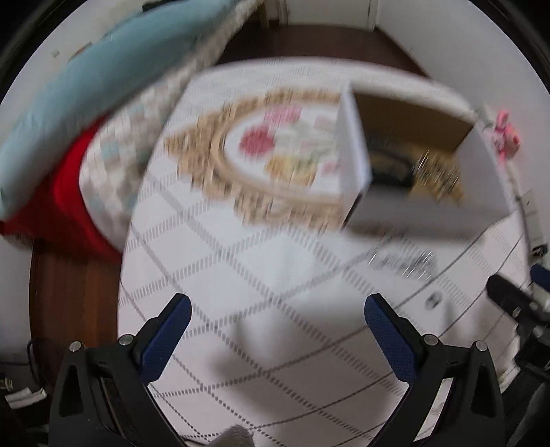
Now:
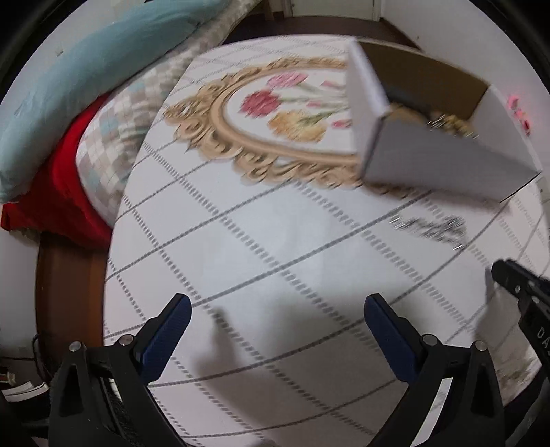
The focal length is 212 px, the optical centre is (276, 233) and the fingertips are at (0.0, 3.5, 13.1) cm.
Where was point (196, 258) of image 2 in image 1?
[201, 288]
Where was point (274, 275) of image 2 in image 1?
[268, 304]
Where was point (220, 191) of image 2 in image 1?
[222, 228]
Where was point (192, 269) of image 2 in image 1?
[198, 296]
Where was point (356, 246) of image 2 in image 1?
[338, 280]
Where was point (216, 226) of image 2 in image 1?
[218, 260]
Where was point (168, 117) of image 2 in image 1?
[170, 149]
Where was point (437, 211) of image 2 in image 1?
[411, 246]
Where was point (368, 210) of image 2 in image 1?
[350, 249]
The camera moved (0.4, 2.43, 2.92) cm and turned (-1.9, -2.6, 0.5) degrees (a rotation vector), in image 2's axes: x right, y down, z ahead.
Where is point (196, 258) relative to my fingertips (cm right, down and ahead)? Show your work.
In image 1: (201, 288)
Lens distortion: too large to triangulate
Depth by eye: about 15.4 cm
Right of the camera: about -6.2 cm
Down from the camera: about 1.9 cm
Offset = (right, down, depth) - fingertips = (-6.2, 1.9, 15.4) - (0.0, 3.5, 13.1) = (-6.2, -1.6, 2.3) cm
If I closed now, would that point be between the fingertips? no
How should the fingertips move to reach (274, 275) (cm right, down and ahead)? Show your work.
In image 1: (268, 304)
Lens distortion: too large to triangulate
Depth by eye: about 14.2 cm
Right of the camera = (x - centre x) * depth / focal length = (274 - 276) * 14.2 / 212 = -0.1 cm
Down from the camera = (y - centre y) * depth / focal length = (275 - 233) * 14.2 / 212 = 2.8 cm
Offset = (right, down, depth) - fingertips = (-0.1, 2.8, 14.2) - (0.0, 3.5, 13.1) = (-0.1, -0.7, 1.1) cm
If I closed now, would that point be between the fingertips? maybe
